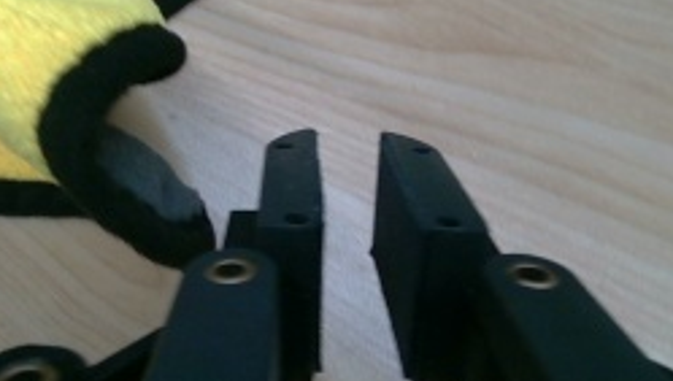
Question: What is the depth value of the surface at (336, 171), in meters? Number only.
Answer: 0.164

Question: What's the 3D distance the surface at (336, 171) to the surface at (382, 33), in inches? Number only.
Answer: 2.3

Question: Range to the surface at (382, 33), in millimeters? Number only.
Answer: 196

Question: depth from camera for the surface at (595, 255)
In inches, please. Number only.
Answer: 6.1

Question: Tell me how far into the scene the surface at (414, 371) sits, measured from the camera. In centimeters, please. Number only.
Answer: 8.1

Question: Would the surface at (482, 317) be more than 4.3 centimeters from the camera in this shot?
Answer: Yes

